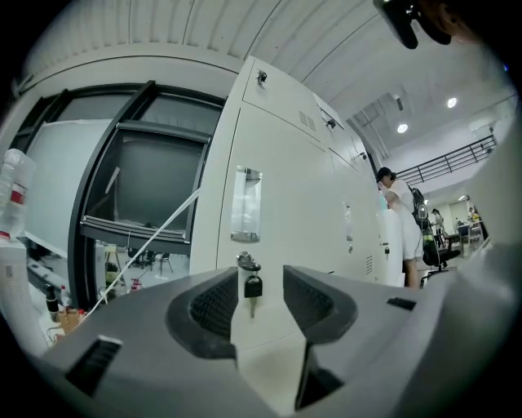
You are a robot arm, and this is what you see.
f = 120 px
I'm about to grab the recessed handle. How wide is it, in cm? Tell me briefly.
Best guess: 4.0 centimeters.

